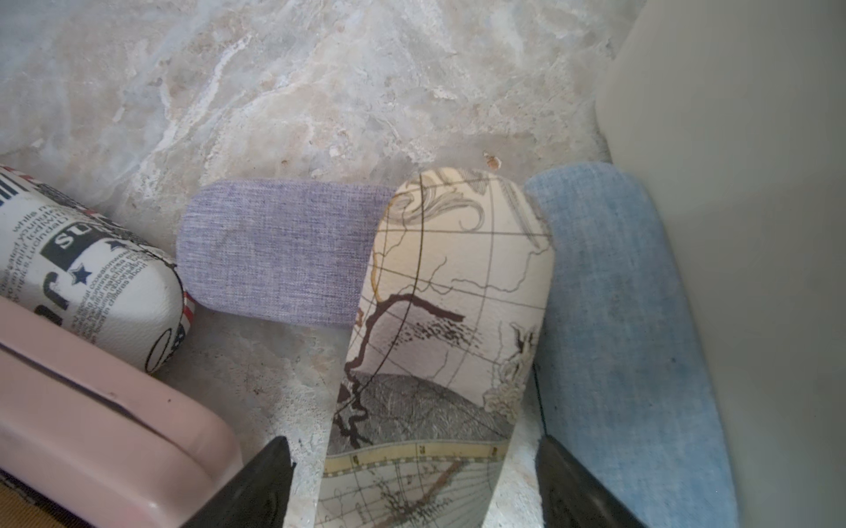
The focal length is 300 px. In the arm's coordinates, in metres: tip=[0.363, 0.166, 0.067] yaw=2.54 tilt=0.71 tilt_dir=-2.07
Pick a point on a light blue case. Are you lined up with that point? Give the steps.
Light blue case: at (608, 320)
Going straight down, the gripper lands at: (412, 445)
Offset right in the picture ≈ 0.078 m
Offset up in the picture ≈ 0.042 m
Picture right, in the arm's axes = (cos(yaw), sin(yaw)) = (cos(2.54), sin(2.54)) = (-0.824, 0.566)
Picture up, in the arm's axes = (-sin(yaw), cos(yaw)) = (-0.566, -0.824)
Move = offset right × picture right + offset up × picture up = 0.078 × (-0.824, 0.566) + 0.042 × (-0.566, -0.824) = (-0.088, 0.010) m
Target = tip + move = (0.363, 0.166) + (-0.088, 0.010) = (0.275, 0.176) m
Distance to move = √((-0.088)² + 0.010²) = 0.089 m
Lined up (within 0.02 m)? 0.089 ≥ 0.02, so no
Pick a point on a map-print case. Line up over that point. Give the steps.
Map-print case: at (439, 297)
Going straight down, the gripper lands at: (412, 445)
Offset right in the picture ≈ 0.010 m
Offset up in the picture ≈ 0.044 m
Picture right, in the arm's axes = (cos(yaw), sin(yaw)) = (cos(2.54), sin(2.54)) = (-0.824, 0.566)
Picture up, in the arm's axes = (-sin(yaw), cos(yaw)) = (-0.566, -0.824)
Move = offset right × picture right + offset up × picture up = 0.010 × (-0.824, 0.566) + 0.044 × (-0.566, -0.824) = (-0.033, -0.031) m
Target = tip + move = (0.363, 0.166) + (-0.033, -0.031) = (0.330, 0.135) m
Distance to move = √((-0.033)² + (-0.031)²) = 0.045 m
Lined up already (within 0.02 m)? 0.045 ≥ 0.02, so no
